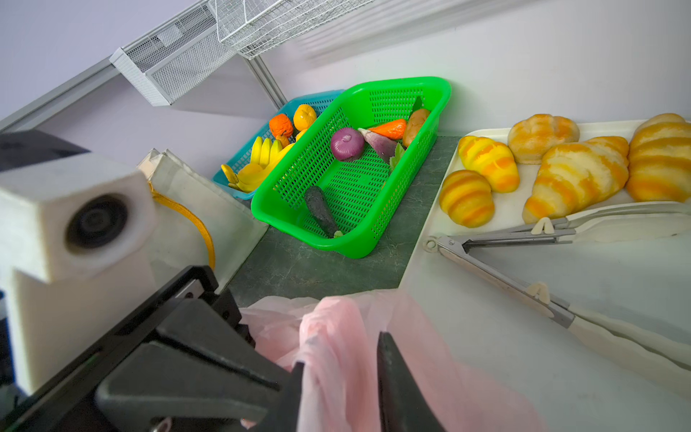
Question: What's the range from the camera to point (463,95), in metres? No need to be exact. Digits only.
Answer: 0.45

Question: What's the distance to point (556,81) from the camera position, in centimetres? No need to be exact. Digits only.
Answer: 35

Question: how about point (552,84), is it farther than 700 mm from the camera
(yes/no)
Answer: no

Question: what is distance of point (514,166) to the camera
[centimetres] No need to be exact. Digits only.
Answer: 34

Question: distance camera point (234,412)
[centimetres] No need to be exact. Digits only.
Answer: 9

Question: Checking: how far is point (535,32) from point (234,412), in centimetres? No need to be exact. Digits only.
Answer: 49

